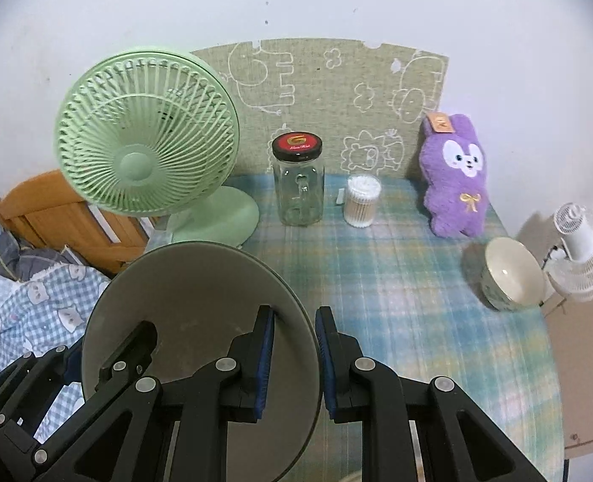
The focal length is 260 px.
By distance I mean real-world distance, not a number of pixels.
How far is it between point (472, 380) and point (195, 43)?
2.116 feet

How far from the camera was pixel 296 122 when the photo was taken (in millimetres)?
434

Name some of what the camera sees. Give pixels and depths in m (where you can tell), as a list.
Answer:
- purple plush rabbit (457, 178): 0.365 m
- cream bowl (510, 276): 0.320 m
- white fan (582, 250)
- beige cartoon-printed mat (320, 98): 0.398 m
- plain white wall (336, 1)
- checked blanket (32, 310)

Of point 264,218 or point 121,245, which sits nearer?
point 264,218

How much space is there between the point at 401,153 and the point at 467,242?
8.39 inches

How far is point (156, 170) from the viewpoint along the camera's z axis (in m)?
0.23

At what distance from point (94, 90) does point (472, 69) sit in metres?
0.55

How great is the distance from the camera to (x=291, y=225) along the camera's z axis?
439 mm

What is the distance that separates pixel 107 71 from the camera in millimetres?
149

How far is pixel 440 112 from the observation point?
1.251 feet

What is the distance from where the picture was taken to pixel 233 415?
0.06 metres

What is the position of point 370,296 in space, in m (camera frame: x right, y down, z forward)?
(0.103, 0.077, 0.348)

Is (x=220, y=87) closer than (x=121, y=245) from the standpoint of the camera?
Yes

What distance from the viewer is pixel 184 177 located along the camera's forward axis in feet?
0.82

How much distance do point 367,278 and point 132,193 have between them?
0.33 m

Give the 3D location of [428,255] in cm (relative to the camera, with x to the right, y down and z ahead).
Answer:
(21.5, 2.3, 38.8)

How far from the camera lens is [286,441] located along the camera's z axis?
89 millimetres

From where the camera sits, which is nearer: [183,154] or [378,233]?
[183,154]
